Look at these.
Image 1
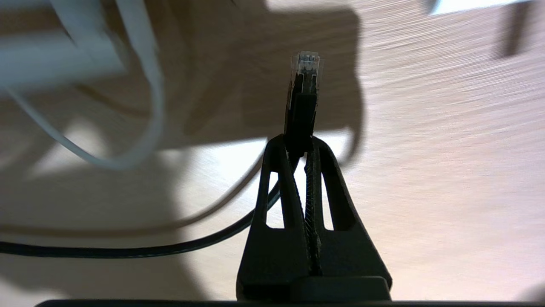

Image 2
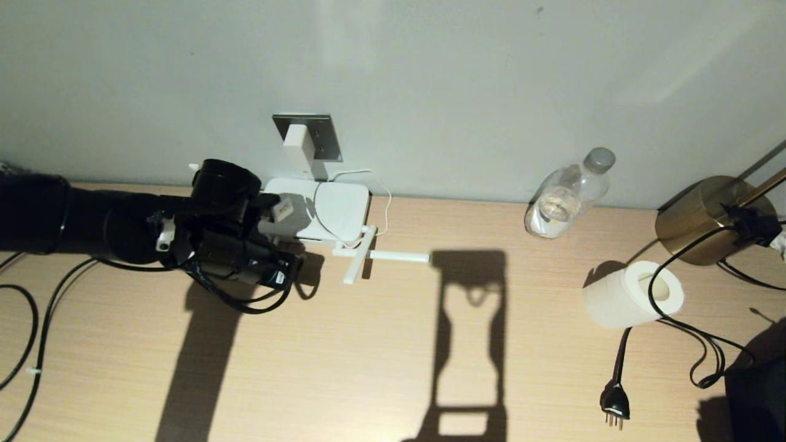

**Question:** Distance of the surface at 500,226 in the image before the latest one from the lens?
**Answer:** Measured from the camera, the surface at 500,226 in the image before the latest one is 19cm away.

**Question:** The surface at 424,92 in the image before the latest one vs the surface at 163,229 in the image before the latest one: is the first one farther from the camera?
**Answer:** no

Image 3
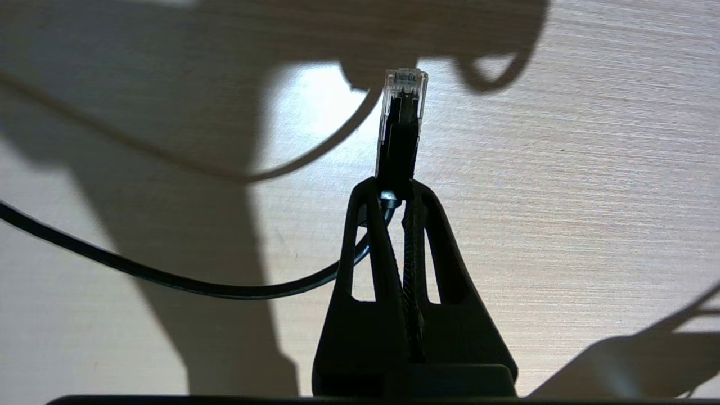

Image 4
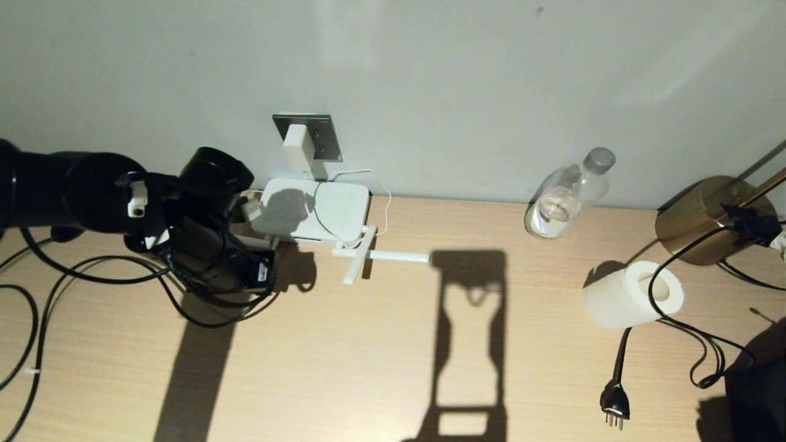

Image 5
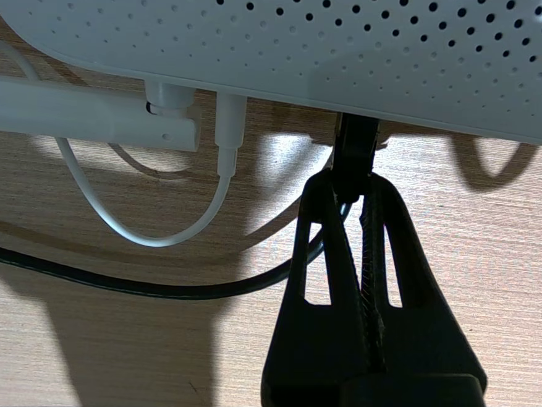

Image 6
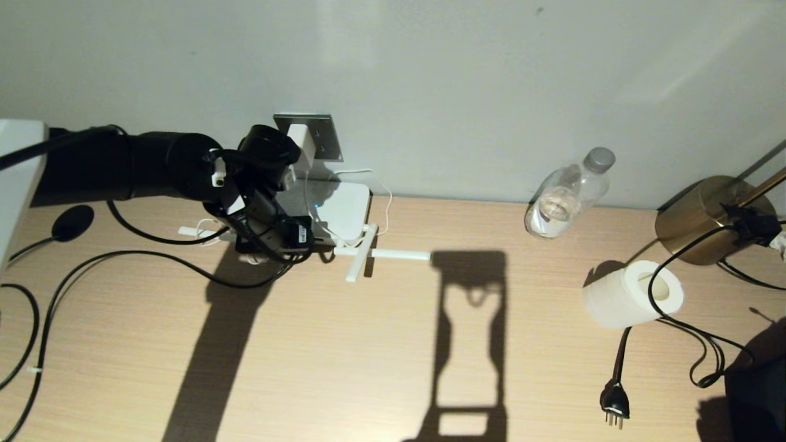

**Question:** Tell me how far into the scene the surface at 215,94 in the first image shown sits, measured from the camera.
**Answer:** The surface at 215,94 in the first image shown lies at roughly 13cm from the camera.

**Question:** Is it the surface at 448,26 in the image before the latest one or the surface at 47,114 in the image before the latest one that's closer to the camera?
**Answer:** Of the surface at 448,26 in the image before the latest one and the surface at 47,114 in the image before the latest one, the camera is closer to the surface at 448,26 in the image before the latest one.

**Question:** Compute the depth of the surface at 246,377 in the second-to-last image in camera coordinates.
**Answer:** The surface at 246,377 in the second-to-last image has a depth from the camera of 22cm.

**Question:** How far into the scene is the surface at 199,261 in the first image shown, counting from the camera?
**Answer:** Relative to the camera, the surface at 199,261 in the first image shown sits at a depth of 17cm.

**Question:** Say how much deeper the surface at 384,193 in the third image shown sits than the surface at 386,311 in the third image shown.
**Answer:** The depth of the surface at 384,193 in the third image shown minus the depth of the surface at 386,311 in the third image shown comes out to 4cm.

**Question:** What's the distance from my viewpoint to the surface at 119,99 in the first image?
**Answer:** The camera sees the surface at 119,99 in the first image at a depth of 12cm.

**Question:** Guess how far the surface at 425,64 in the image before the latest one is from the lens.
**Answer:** The surface at 425,64 in the image before the latest one sits 9cm from the camera.

